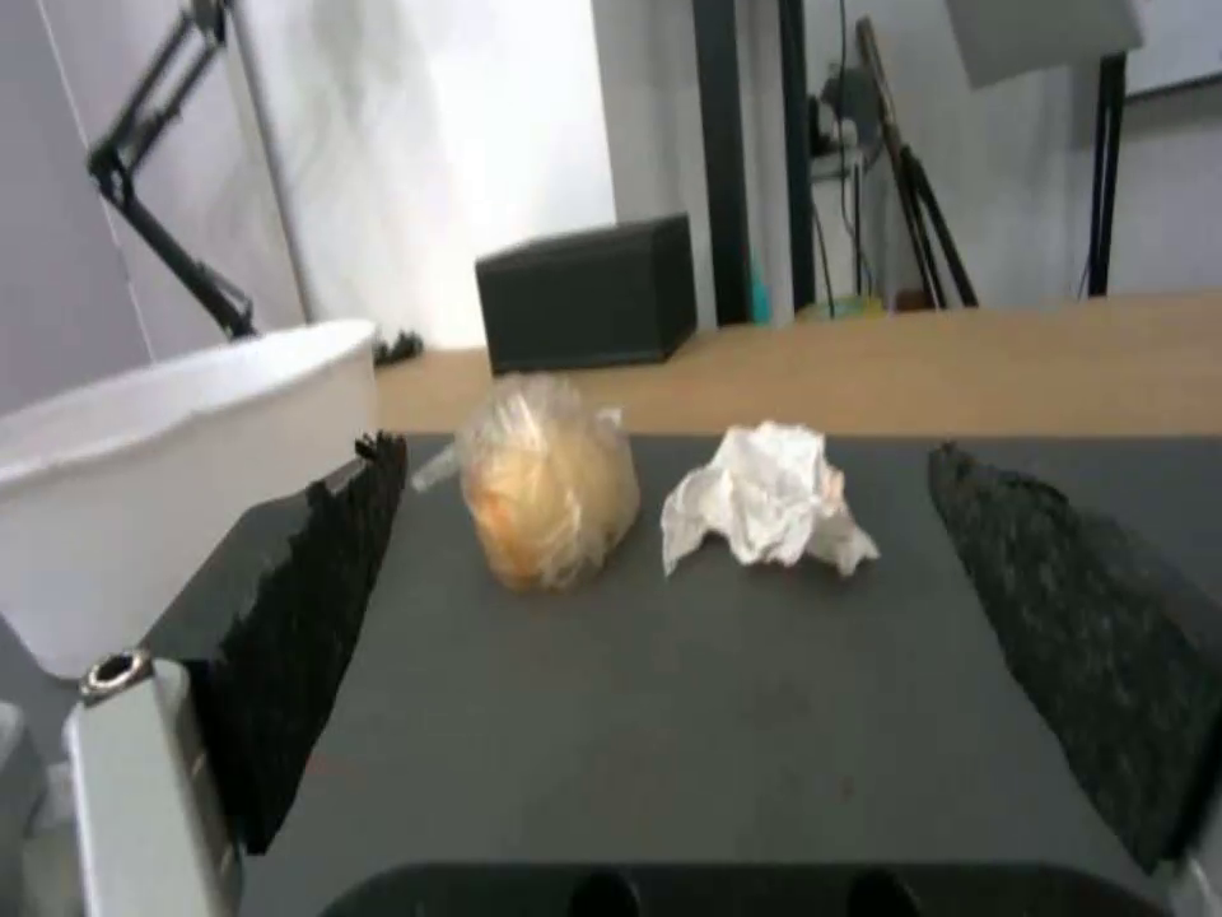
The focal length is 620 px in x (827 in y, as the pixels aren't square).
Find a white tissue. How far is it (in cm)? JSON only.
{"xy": [770, 492], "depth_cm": 29.4}
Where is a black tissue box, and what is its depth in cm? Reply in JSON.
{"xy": [600, 297], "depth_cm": 60.4}
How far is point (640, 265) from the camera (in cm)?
57.7
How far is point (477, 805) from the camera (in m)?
0.188
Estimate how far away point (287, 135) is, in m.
0.899
